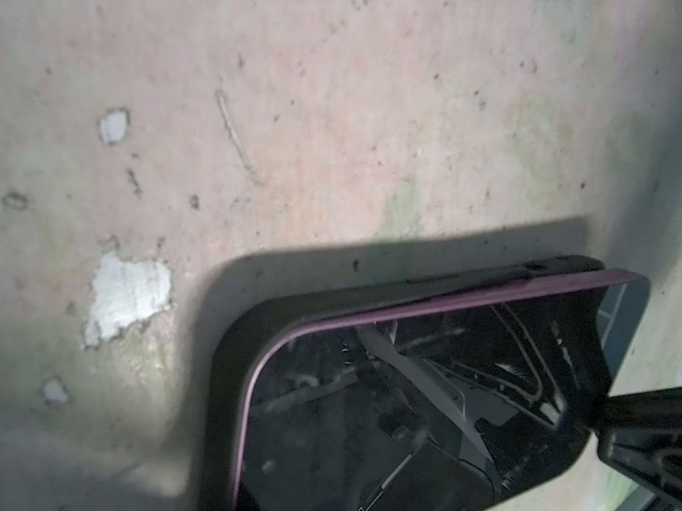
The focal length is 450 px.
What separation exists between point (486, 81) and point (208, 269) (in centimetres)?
8.1

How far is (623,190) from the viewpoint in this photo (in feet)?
0.635

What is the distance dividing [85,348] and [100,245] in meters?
0.016

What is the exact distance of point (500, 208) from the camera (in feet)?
0.460

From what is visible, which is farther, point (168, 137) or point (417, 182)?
point (417, 182)

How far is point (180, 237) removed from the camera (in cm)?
7.3

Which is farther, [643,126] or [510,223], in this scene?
[643,126]

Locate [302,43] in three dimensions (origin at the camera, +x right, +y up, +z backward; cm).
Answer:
(-0.8, 3.4, -8.2)

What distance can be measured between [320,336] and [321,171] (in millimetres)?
30

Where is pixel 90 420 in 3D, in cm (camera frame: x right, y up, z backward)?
(-4.3, -2.6, -6.8)

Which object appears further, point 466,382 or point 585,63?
point 585,63

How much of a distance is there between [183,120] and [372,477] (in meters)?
0.090

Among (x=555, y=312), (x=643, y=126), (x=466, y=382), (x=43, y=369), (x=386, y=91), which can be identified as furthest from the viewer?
(x=643, y=126)

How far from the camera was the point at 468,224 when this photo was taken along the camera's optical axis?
0.132 metres

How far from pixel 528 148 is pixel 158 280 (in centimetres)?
11.0

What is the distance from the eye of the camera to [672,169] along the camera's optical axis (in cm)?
21.8

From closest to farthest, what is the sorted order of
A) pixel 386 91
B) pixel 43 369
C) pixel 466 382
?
pixel 43 369 < pixel 386 91 < pixel 466 382

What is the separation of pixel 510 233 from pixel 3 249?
0.132 m

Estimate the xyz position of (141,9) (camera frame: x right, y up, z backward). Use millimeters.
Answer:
(-28, 33, -61)

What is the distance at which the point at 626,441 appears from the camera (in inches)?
7.27

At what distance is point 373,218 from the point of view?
10.6 centimetres

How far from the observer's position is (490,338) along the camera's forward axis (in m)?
0.132

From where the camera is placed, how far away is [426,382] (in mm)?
118
